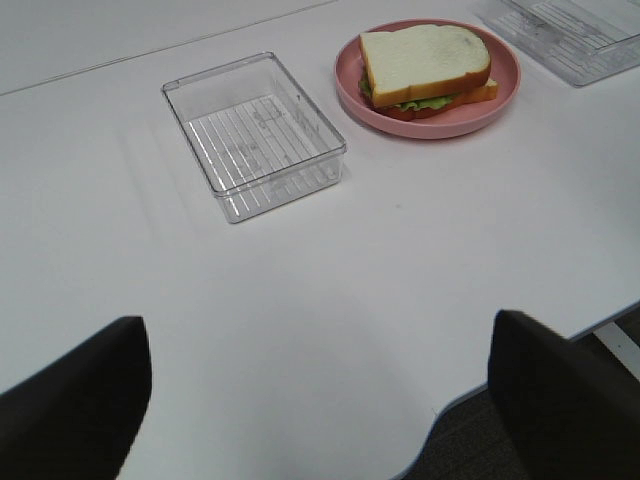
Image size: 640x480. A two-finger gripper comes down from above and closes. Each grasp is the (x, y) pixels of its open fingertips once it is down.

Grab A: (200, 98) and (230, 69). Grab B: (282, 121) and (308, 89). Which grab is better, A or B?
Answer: B

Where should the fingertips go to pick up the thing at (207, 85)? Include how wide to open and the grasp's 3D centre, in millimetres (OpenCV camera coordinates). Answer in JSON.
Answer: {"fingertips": [[285, 129], [334, 115]], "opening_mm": 55, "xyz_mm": [-8, -102, 525]}

